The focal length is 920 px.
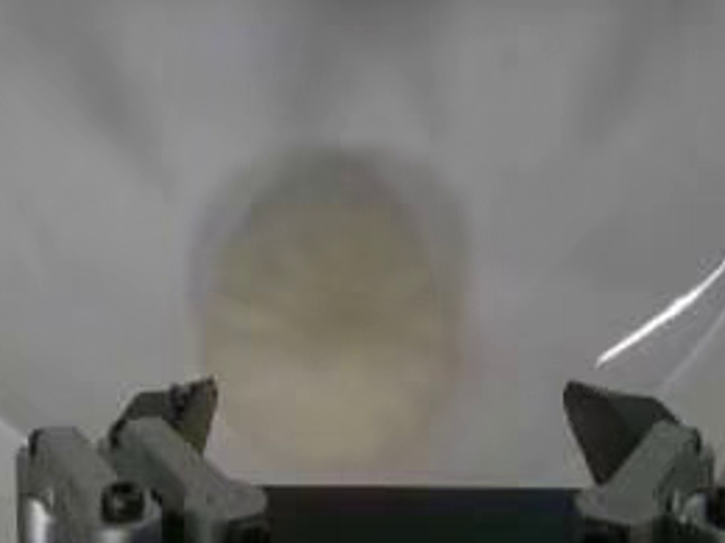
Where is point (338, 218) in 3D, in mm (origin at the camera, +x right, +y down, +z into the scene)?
(-8, -17, 296)

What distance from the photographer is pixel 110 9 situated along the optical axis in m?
0.27

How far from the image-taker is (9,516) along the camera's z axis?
298mm

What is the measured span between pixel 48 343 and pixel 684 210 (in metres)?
0.22

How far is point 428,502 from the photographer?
164mm

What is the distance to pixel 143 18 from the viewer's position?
0.27 meters

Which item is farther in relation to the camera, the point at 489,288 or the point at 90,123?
the point at 489,288

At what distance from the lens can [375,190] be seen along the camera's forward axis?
0.30 meters

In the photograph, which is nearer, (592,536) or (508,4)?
(592,536)

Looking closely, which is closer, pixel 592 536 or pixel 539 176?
pixel 592 536

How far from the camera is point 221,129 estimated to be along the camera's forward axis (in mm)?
283

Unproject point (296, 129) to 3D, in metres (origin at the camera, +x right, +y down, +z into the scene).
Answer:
(-0.021, -0.045, 0.287)

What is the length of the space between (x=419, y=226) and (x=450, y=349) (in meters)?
0.04

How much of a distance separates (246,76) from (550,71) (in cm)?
10.0

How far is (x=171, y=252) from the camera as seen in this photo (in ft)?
0.94

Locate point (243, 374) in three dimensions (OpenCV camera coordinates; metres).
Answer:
(-0.039, 0.033, 0.301)

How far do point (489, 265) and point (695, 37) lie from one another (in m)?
0.10

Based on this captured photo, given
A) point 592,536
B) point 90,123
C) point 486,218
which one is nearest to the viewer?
point 592,536

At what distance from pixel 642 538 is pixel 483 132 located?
172 mm

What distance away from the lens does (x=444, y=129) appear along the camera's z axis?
0.30 m

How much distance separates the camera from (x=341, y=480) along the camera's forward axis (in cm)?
31.5

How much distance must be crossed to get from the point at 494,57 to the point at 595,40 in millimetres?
35

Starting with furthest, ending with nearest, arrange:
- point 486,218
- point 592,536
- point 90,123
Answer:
1. point 486,218
2. point 90,123
3. point 592,536
